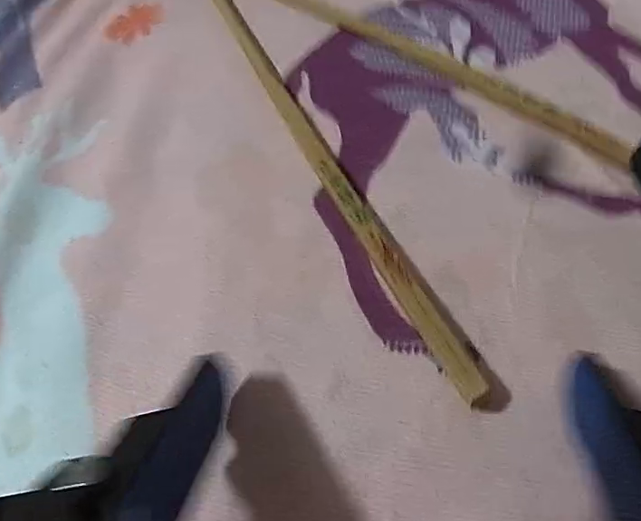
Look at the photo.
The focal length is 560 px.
> Tell me if pixel (332,274) is farther away than pixel (579,342).
Yes
> Tell me if pixel (592,79) is farther away than pixel (221,295).
Yes
> distance from camera to pixel (43,239)? I need it in cm. Round it.
17 cm
> How far is pixel (579,342) located from pixel (332,274)? I need it in cm. Round it.
7 cm
